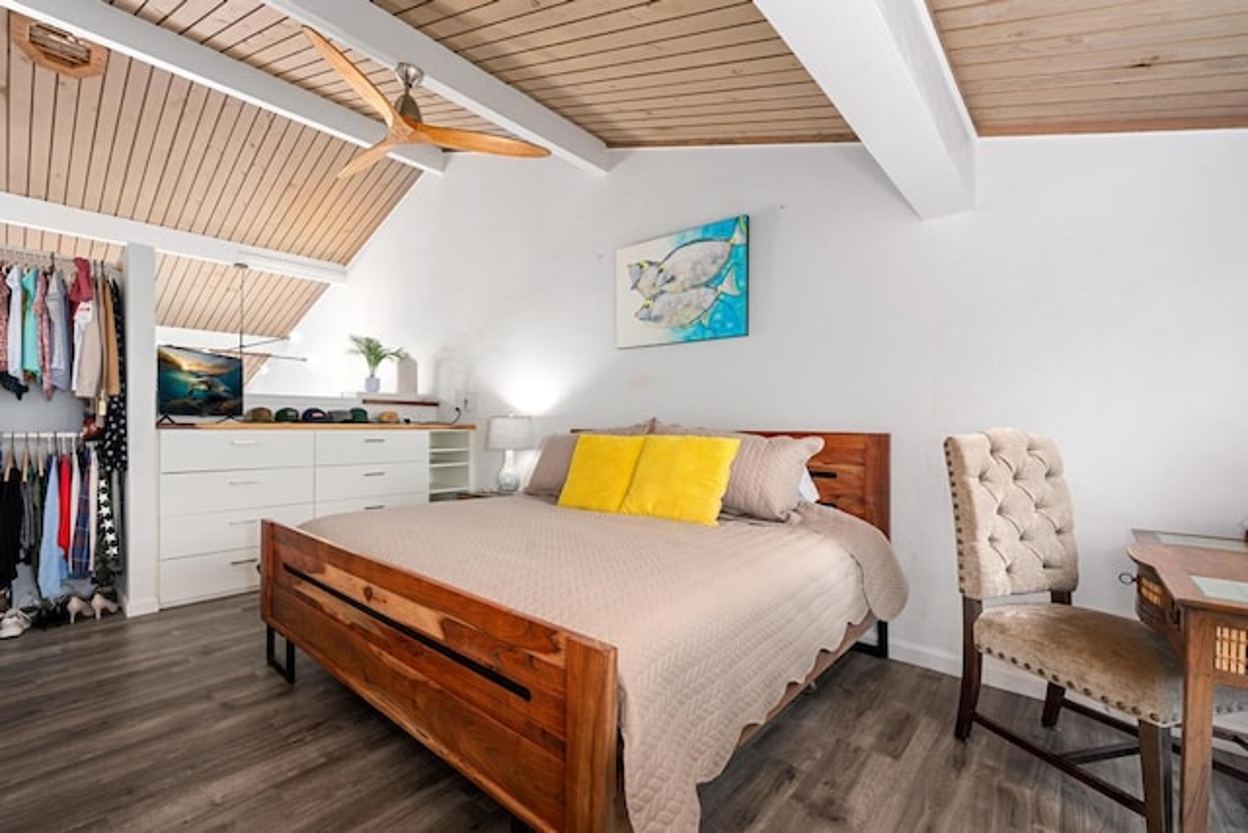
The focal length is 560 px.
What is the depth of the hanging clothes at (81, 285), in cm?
293.0
